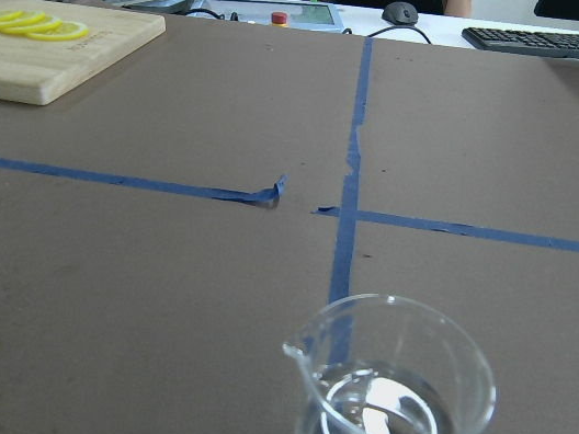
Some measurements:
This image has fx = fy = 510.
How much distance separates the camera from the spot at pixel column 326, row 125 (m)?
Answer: roughly 0.400 m
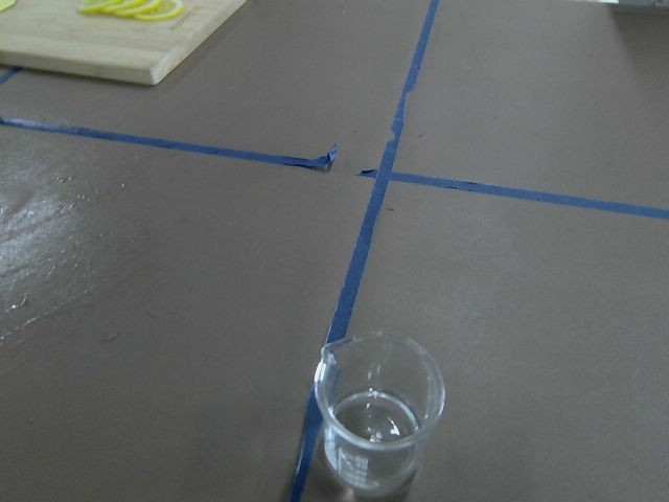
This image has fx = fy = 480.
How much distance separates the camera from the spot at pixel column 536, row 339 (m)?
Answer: roughly 0.271 m
